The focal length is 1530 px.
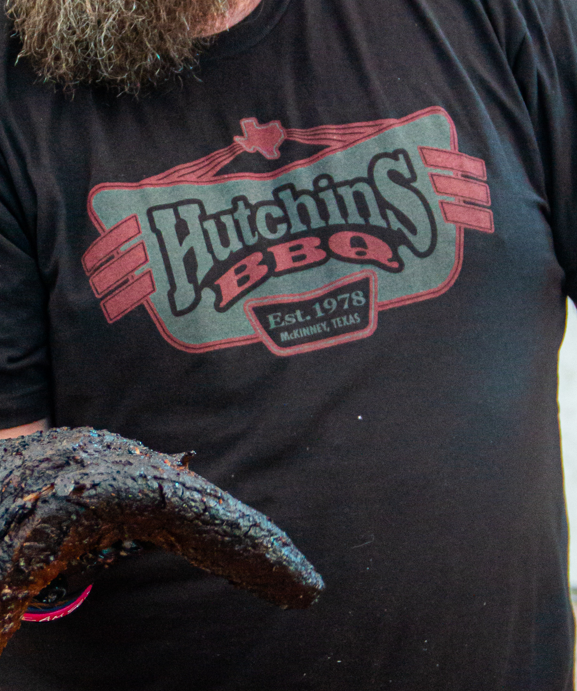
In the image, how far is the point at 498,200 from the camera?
72.5 inches

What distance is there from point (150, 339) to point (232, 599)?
0.31 meters

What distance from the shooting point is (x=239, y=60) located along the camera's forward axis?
6.10 ft

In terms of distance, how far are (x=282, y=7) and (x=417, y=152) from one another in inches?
10.2

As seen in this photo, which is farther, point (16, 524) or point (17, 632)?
point (17, 632)

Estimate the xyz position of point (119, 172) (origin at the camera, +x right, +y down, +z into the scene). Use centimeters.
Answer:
(-20, -20, 178)

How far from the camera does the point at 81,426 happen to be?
5.82 ft

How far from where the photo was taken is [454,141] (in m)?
1.84

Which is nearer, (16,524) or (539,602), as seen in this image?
(16,524)

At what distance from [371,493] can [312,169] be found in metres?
0.38

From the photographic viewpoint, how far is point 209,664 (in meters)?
1.77

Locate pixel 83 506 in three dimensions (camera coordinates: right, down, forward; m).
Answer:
(-0.21, 0.16, 1.56)

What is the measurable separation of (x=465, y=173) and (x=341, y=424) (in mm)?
341

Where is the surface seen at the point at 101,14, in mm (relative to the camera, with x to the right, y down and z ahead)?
(-226, -398, 1822)

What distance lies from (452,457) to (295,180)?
1.21ft

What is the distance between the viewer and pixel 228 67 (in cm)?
185

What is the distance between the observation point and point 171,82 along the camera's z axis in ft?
6.03

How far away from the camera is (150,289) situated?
1.76m

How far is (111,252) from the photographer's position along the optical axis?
5.77ft

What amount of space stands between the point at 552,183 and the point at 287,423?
0.47 meters
